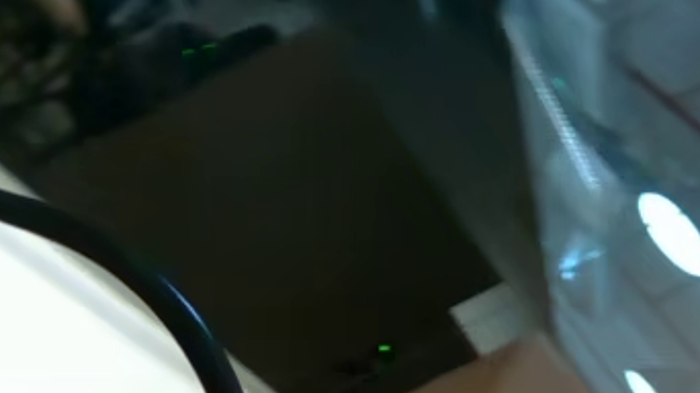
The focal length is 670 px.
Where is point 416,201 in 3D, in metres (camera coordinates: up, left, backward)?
(-0.007, -0.084, -0.909)

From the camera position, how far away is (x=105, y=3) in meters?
0.550

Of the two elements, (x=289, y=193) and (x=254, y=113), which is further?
(x=289, y=193)

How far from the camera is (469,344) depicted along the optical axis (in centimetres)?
107.0

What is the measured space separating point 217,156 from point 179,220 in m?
0.098

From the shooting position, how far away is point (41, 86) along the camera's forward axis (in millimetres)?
571

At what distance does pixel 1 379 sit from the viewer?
0.621m

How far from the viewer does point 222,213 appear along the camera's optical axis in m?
0.776

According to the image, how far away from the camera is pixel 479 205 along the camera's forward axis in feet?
3.193

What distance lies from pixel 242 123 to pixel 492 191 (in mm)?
411

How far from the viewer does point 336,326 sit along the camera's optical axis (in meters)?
1.036

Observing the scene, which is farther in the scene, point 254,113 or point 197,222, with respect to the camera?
point 197,222

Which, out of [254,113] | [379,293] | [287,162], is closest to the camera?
[254,113]

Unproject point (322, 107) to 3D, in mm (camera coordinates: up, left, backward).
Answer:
(96, 33, -730)

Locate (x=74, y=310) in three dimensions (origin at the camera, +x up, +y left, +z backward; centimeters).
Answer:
(-10.8, 26.1, -59.8)

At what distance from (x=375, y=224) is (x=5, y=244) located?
0.506 metres

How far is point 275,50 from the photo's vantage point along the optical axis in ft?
2.147

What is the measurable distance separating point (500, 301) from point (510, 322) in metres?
0.034

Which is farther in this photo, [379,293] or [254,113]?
[379,293]

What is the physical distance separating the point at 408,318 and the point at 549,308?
213mm

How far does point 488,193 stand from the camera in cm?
95.8

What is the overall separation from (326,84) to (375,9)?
0.093 m

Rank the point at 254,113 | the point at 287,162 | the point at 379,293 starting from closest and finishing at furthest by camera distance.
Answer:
the point at 254,113 < the point at 287,162 < the point at 379,293
